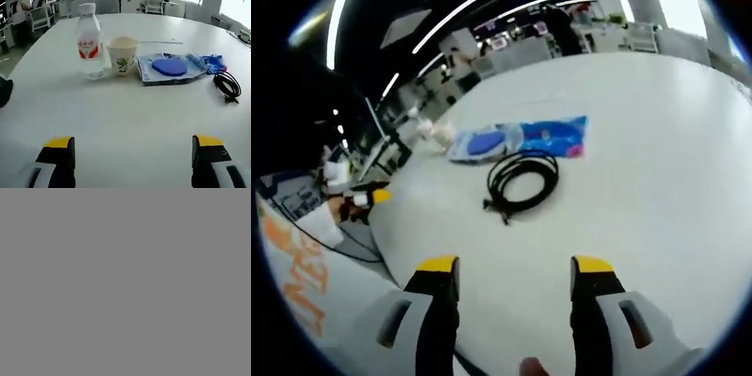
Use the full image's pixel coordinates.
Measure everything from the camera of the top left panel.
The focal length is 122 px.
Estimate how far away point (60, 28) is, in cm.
59.2
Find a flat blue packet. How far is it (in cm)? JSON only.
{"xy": [170, 67], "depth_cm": 32.4}
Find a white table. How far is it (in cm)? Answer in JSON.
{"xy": [136, 120], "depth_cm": 21.7}
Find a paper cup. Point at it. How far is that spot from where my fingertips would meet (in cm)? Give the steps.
Where the fingertips would meet: at (131, 131), depth ≈ 12.4 cm
Paper cup: at (122, 55), depth ≈ 25.4 cm
Ahead = object depth - fingertip depth = 25.4 - 12.4 = 13.0 cm
Right of the fingertips ≈ -2.1 cm
Down from the fingertips ≈ -11.3 cm
Distance = √(ahead² + right² + down²) = √(13.0² + (-2.1)² + (-11.3)²) = 17.4 cm
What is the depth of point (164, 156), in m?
0.169
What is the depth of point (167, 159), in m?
0.164
